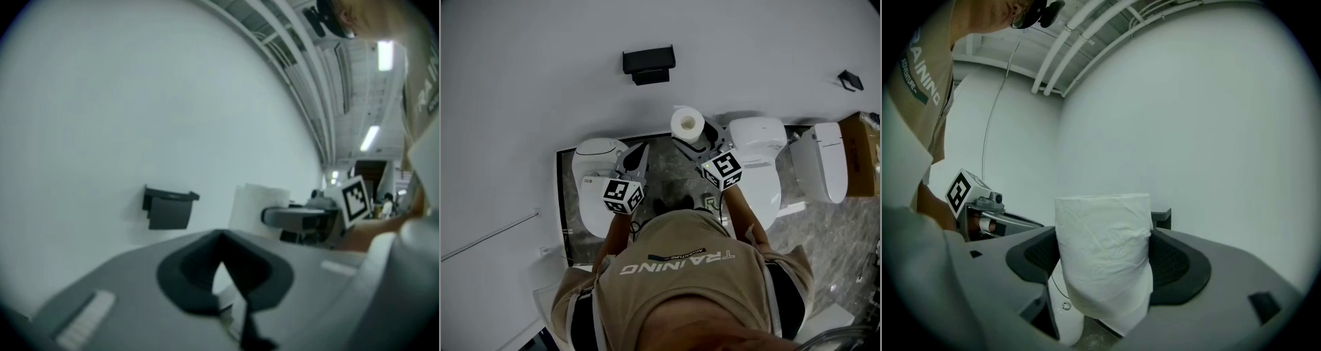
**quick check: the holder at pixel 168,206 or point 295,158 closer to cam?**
The holder at pixel 168,206

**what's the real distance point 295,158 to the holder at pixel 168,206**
149.1 centimetres

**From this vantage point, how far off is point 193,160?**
45.9 centimetres

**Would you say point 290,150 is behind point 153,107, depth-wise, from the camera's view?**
Yes

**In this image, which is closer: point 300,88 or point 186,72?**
Point 186,72

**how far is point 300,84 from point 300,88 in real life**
7.2 centimetres

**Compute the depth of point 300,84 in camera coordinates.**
107.5 centimetres

